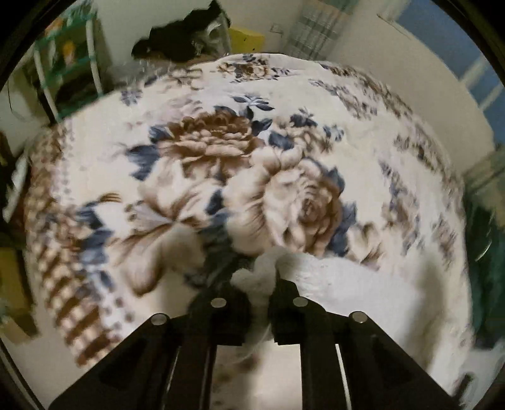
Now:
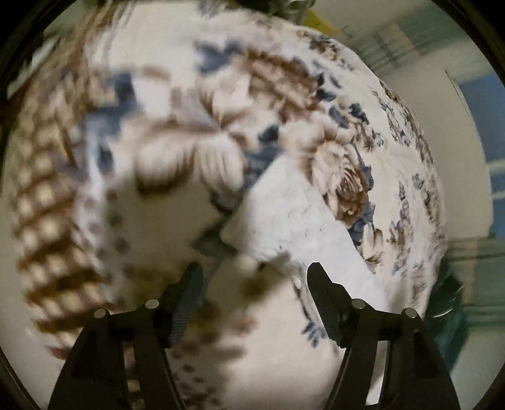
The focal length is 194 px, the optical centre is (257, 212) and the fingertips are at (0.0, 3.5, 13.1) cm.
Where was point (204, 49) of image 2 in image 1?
[135, 150]
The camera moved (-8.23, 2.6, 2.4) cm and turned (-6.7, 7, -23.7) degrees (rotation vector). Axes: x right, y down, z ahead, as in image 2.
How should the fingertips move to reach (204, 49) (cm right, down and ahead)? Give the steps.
In image 1: (135, 150)
Lens distortion: too large to triangulate
Estimated depth ≈ 16.8 cm
Right of the camera ≈ -6.4 cm
Down from the camera ≈ -19.9 cm
Offset = (right, down, depth) - fingertips = (-6.4, -19.9, 16.8) - (0.0, 3.5, 13.1) = (-6.4, -23.4, 3.7) cm
Between the fingers? no
